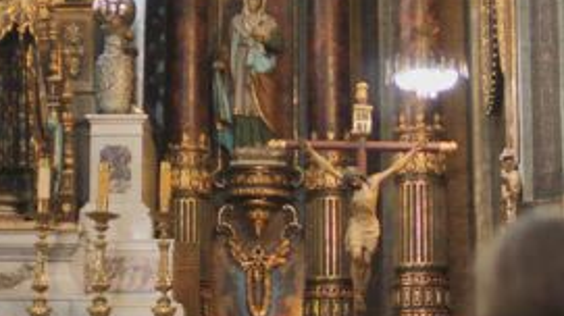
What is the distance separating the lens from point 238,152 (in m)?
23.6

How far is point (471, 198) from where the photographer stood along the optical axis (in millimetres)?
22886

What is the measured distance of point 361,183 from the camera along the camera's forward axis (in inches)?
754

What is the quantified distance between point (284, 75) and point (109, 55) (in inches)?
129

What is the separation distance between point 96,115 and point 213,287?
10.1ft

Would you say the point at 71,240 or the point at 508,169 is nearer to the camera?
the point at 508,169

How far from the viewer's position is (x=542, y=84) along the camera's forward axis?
52.1ft

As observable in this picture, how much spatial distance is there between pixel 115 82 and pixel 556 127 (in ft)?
23.5

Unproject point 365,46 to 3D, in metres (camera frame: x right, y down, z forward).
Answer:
(0.96, -1.29, 24.24)

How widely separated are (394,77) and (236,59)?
208 cm

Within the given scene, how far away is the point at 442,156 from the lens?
22882mm

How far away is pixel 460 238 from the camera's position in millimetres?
23008

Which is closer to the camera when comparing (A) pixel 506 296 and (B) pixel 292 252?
(A) pixel 506 296

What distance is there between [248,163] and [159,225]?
2351mm

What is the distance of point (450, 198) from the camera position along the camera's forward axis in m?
23.1

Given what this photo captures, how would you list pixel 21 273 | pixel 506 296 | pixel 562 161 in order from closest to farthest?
1. pixel 506 296
2. pixel 562 161
3. pixel 21 273

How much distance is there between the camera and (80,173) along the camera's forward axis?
21.9 m

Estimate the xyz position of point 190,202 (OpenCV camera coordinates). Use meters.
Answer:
(-1.03, 0.50, 23.42)

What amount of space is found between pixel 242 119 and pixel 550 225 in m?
20.3

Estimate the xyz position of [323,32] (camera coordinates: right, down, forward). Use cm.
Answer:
(47, -143, 2377)

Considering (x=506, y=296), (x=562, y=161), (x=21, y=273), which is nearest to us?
(x=506, y=296)

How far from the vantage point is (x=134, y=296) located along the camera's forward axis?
20.4 meters

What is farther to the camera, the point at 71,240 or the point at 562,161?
the point at 71,240
